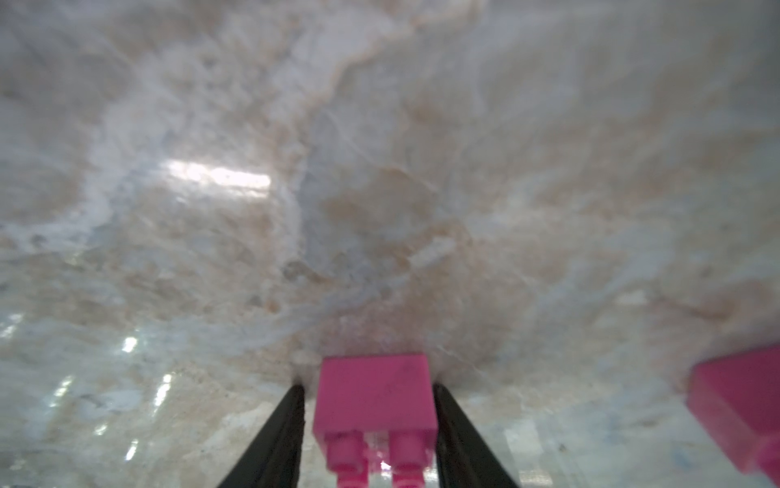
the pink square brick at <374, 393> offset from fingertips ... 0.000 m to the left, 0.019 m up, 0.011 m back.
